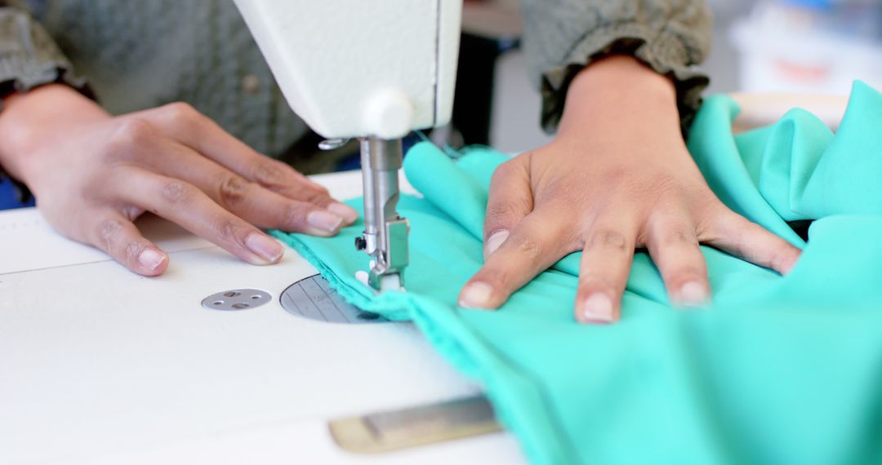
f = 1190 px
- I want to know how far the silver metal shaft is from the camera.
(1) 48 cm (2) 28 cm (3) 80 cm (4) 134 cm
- (1) 48 cm
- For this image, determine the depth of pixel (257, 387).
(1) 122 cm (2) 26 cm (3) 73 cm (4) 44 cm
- (4) 44 cm
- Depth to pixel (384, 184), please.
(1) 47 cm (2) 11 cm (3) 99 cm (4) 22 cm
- (1) 47 cm
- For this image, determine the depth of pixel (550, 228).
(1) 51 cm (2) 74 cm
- (1) 51 cm
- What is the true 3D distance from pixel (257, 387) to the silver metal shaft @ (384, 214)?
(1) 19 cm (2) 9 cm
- (2) 9 cm
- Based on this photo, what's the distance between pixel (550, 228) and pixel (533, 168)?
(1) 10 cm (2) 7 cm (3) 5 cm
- (2) 7 cm
